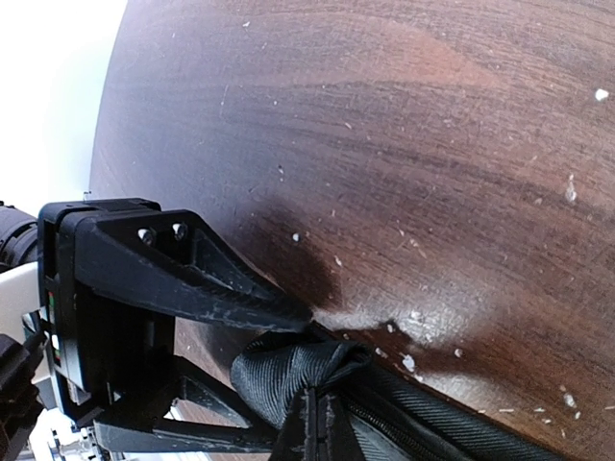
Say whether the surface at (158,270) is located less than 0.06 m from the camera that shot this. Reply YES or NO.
NO.
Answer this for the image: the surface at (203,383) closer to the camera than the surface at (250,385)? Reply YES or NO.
NO.
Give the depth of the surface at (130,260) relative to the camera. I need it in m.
Approximately 0.088 m.
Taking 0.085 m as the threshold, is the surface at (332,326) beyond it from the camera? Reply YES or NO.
YES.
